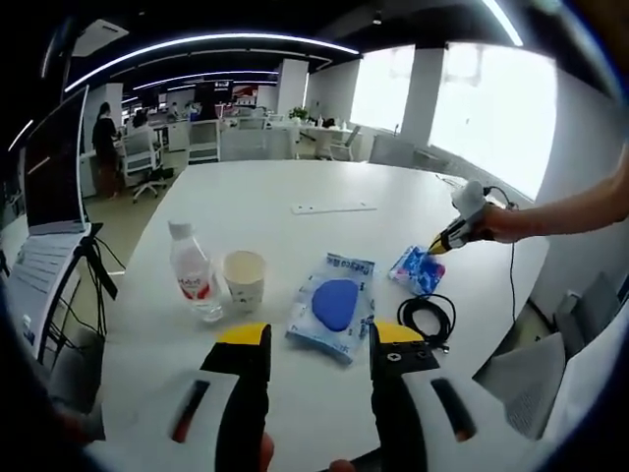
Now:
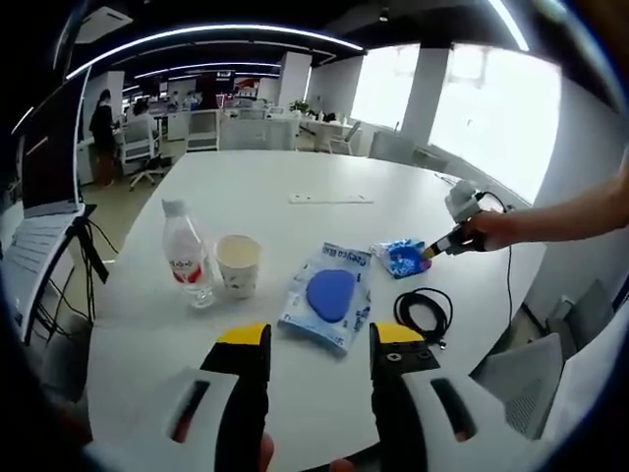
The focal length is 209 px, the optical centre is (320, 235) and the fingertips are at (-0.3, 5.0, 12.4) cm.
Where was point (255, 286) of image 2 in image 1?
[261, 299]
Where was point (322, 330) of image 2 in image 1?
[328, 340]
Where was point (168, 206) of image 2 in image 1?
[174, 228]
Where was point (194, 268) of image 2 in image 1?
[202, 286]
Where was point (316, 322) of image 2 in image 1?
[322, 331]
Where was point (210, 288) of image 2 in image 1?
[219, 303]
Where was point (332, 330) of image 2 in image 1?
[337, 339]
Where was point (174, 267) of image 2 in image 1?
[183, 285]
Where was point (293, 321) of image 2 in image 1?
[300, 331]
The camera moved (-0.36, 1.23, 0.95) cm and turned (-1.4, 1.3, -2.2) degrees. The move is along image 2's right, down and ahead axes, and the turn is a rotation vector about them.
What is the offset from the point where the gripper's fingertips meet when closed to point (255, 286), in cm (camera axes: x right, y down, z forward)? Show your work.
Same point in image 1: (261, 299)
Lens distortion: small
Corrected for the turn = (261, 299) rotated by (1.4, -1.3, 2.2) degrees = (254, 291)
Shift in y = 291 - 286 = 5 px, too small to triangulate
Depth by eye ≈ 30.8 cm
Right of the camera ≈ -10.3 cm
Down from the camera ≈ 7.9 cm
Offset = (right, down, depth) - fingertips = (-10.3, 7.9, 30.8) - (-0.3, 5.0, 12.4) = (-10.0, 2.9, 18.4) cm
Would closing now pinch that exact spot? no
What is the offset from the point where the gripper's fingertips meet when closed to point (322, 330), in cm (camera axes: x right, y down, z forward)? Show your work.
Same point in image 1: (328, 340)
Lens distortion: small
Corrected for the turn = (328, 340) rotated by (1.4, -1.3, 2.2) degrees = (319, 334)
Shift in y = 334 - 330 = 4 px, too small to triangulate
Depth by eye ≈ 27.6 cm
Right of the camera ≈ 0.3 cm
Down from the camera ≈ 13.6 cm
Offset = (right, down, depth) - fingertips = (0.3, 13.6, 27.6) - (-0.3, 5.0, 12.4) = (0.6, 8.6, 15.2) cm
Would closing now pinch that exact spot? no
